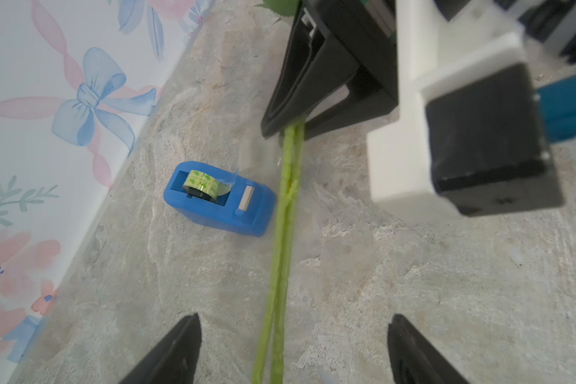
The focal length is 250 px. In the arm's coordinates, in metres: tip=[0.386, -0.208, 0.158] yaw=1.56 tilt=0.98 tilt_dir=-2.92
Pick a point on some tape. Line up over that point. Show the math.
Tape: at (203, 186)
Going straight down, the gripper lands at: (350, 321)
Error right in the picture: about -0.131 m
Error up in the picture: about 0.117 m
Picture right, in the arm's axes = (cos(yaw), sin(yaw)) = (cos(1.56), sin(1.56)) = (0.011, 1.000)
Picture up, in the arm's axes = (-sin(yaw), cos(yaw)) = (-1.000, 0.011)
Move = error right * picture right + error up * picture up = -0.131 * (0.011, 1.000) + 0.117 * (-1.000, 0.011) = (-0.118, -0.130) m
Target = tip + move = (0.386, -0.208) + (-0.118, -0.130) = (0.268, -0.338) m
Length of the move = sqrt((-0.118)^2 + (-0.130)^2) = 0.176 m
Lined up before the move (within 0.02 m)? 0.176 >= 0.02, so no
